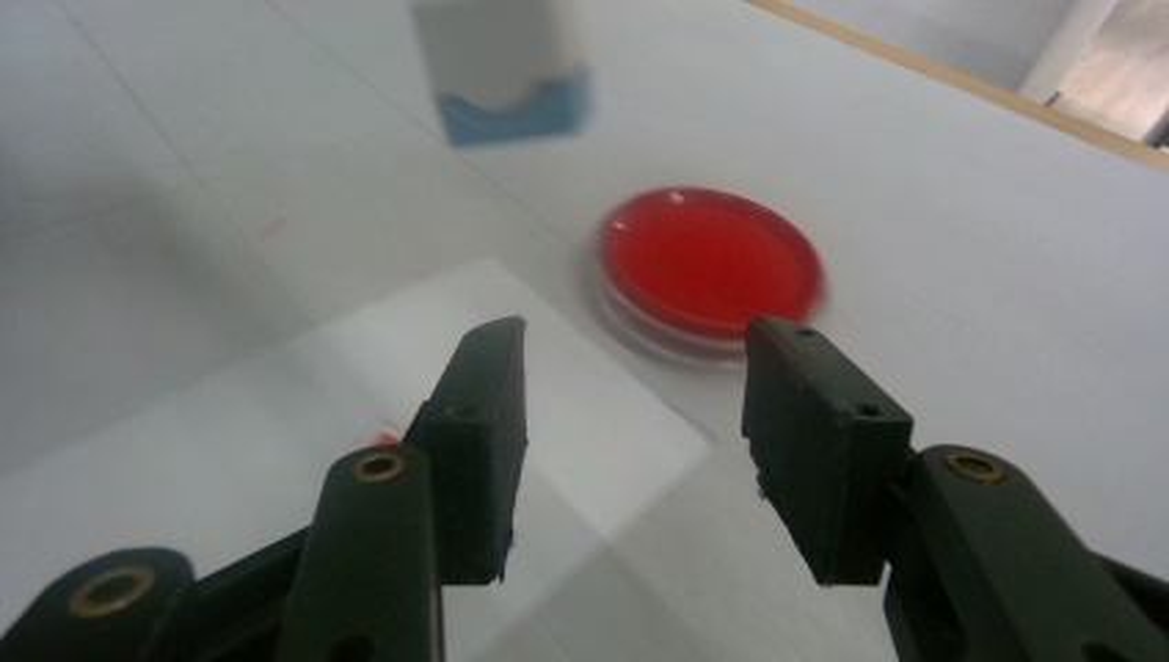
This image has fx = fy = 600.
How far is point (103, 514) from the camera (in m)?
0.135
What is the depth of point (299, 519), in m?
0.139
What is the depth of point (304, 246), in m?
0.204
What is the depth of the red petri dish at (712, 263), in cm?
19.3
